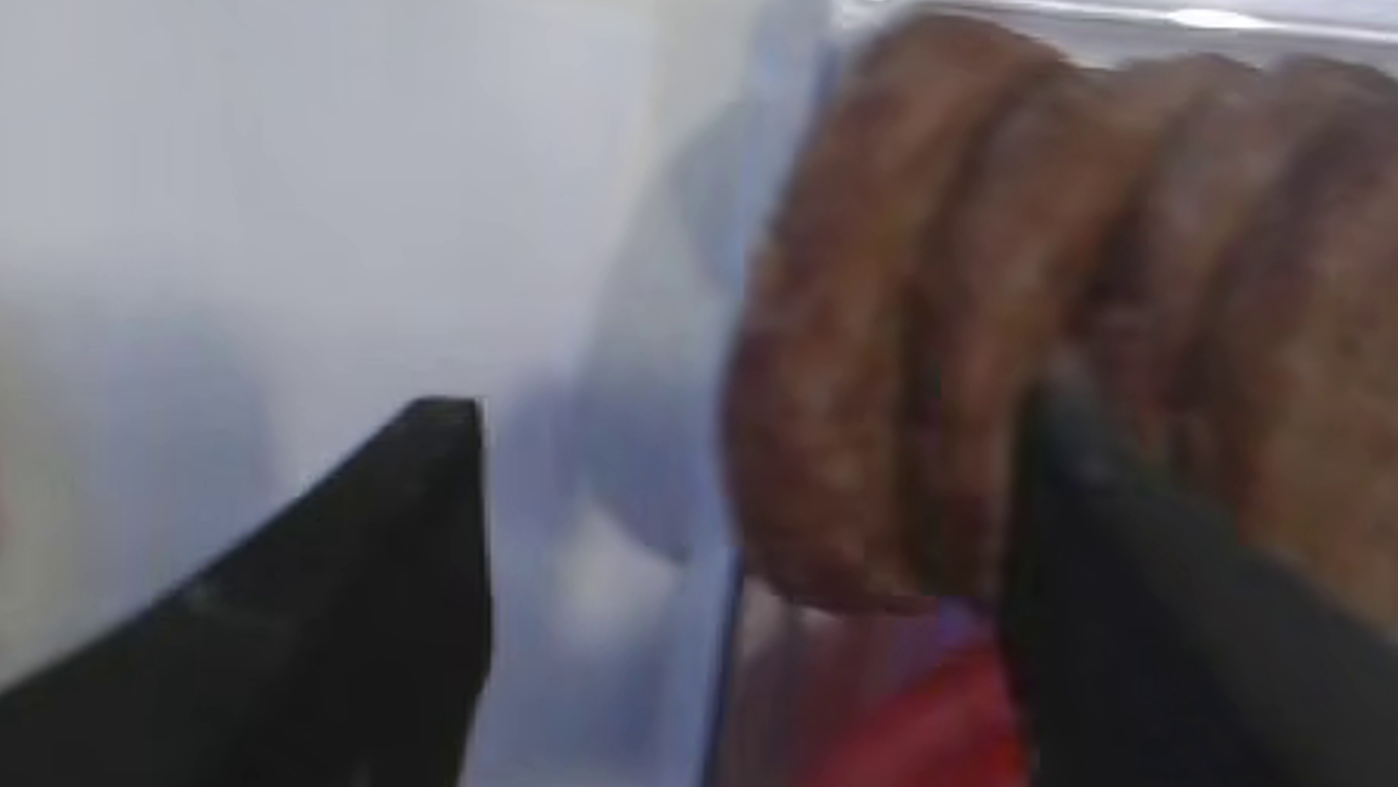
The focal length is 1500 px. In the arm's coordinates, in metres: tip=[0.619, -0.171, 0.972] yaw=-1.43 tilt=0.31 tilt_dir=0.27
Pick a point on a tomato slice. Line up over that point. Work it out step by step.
Tomato slice: at (884, 760)
Where the gripper would land: (765, 363)
Error right in the picture ≈ 0.017 m
Error up in the picture ≈ -0.062 m
Picture right, in the arm's axes = (cos(yaw), sin(yaw)) = (cos(-1.43), sin(-1.43)) = (0.140, -0.990)
Picture up, in the arm's axes = (-sin(yaw), cos(yaw)) = (0.990, 0.140)
Move = error right * picture right + error up * picture up = 0.017 * (0.140, -0.990) + (-0.062) * (0.990, 0.140) = (-0.059, -0.026) m
Target = tip + move = (0.619, -0.171) + (-0.059, -0.026) = (0.560, -0.197) m
Distance to move = sqrt((-0.059)^2 + (-0.026)^2) = 0.064 m
Lined up before moving (within 0.02 m)? 0.064 >= 0.02, so no
